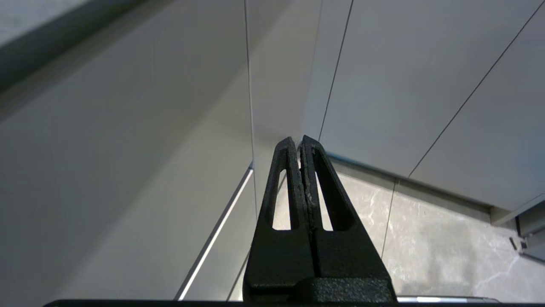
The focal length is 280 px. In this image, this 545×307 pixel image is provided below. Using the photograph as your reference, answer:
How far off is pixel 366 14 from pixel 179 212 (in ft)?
1.811

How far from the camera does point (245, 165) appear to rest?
1.518 feet

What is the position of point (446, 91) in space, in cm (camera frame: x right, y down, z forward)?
(42.1, -16.0, 66.2)

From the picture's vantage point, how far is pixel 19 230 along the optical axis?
0.139 metres

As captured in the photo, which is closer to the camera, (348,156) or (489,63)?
(489,63)

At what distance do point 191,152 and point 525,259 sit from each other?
1.093 meters

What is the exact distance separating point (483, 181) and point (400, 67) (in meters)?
0.480

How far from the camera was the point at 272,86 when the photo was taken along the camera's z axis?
1.471ft

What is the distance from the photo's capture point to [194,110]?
0.843 feet

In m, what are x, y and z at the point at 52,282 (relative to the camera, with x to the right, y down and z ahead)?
(-0.138, 0.078, 0.172)

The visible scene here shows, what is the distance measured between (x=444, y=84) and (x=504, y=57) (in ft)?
0.396

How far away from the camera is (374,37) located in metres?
0.620

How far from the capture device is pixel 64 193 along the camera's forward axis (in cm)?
15.6

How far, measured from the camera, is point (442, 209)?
0.961 meters

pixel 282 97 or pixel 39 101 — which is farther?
pixel 282 97

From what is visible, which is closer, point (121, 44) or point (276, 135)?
point (121, 44)

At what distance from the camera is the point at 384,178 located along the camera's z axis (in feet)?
3.432

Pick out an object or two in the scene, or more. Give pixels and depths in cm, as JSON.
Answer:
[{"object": "grey cabinet fronts", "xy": [127, 149], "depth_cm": 19.2}, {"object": "floor", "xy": [447, 239], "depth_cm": 89.7}]
